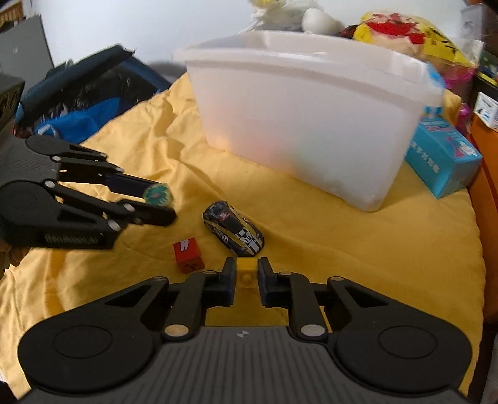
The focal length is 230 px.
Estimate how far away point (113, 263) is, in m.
0.199
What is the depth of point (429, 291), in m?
0.144
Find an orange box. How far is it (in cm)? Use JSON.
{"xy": [187, 253], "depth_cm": 18.1}
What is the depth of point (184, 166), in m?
0.265
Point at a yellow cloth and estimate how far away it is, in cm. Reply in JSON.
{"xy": [415, 250], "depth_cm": 17.4}
